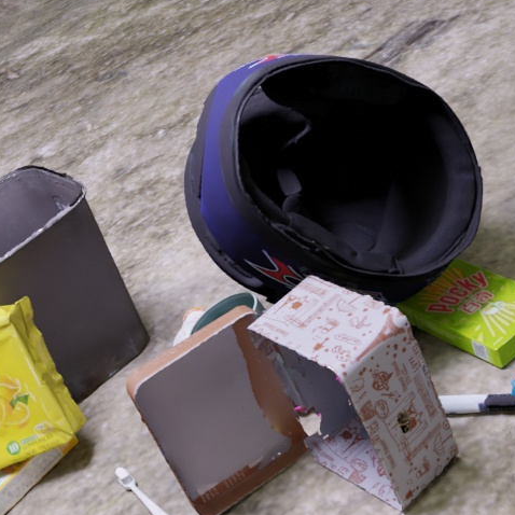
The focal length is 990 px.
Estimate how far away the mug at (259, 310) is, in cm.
100.0
